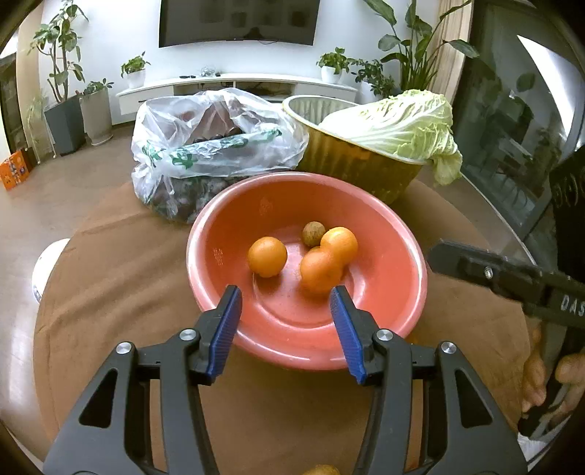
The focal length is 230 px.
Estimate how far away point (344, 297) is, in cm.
10.4
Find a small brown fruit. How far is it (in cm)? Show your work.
Location: (313, 234)
Edges: (306, 246), (318, 221)
Apparent size = √((318 - 306)² + (246 - 221)²) = 28 px
Physical size ≈ 3.2 cm
Distance from the camera = focal length · physical size / apparent size = 230 · 3.2 / 28 = 26.3 cm
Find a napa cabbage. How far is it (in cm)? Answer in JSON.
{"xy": [402, 124], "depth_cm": 25.9}
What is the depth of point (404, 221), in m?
0.34
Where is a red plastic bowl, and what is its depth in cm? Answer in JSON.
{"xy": [395, 277], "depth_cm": 20.2}
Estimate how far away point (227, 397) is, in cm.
14.7
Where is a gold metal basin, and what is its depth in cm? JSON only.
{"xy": [350, 160], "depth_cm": 27.8}
